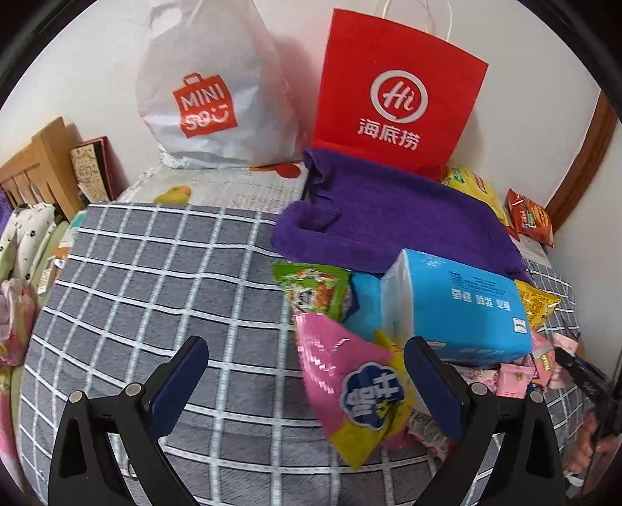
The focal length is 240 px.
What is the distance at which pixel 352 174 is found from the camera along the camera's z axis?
347 millimetres

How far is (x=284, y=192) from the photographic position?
0.31m

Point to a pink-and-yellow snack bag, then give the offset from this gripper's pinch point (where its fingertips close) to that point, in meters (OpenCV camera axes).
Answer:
(350,393), offset (0.023, 0.030, -0.018)

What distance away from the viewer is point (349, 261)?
219 mm

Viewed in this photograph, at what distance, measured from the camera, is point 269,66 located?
22.5cm

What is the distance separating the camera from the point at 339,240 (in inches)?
8.28

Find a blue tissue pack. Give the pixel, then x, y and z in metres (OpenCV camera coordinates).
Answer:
(459, 308), at (0.118, 0.029, 0.156)

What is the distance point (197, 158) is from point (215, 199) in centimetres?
10.4

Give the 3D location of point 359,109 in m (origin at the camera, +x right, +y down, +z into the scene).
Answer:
(0.076, -0.232, 0.281)

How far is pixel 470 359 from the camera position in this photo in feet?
0.52

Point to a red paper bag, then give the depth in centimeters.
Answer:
[397,97], 25.4 centimeters

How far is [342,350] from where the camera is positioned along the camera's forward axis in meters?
0.12

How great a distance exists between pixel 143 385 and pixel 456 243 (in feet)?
1.20

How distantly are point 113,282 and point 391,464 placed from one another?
11.91 inches

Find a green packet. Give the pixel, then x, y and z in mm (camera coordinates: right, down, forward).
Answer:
(311, 288), at (3, 12, 166)

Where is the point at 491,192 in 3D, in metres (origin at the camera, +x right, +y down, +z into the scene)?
(0.387, -0.163, 0.370)

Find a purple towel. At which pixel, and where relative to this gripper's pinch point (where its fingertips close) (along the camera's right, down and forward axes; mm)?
[381, 218], offset (99, -103, 168)

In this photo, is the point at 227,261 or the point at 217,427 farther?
the point at 227,261

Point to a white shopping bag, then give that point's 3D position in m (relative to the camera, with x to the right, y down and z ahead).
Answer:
[206, 97], at (-0.135, -0.234, 0.240)

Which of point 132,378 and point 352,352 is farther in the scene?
point 132,378

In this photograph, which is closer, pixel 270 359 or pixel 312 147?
pixel 270 359

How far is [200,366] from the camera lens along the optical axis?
92 mm

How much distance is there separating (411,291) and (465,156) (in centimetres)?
43.3
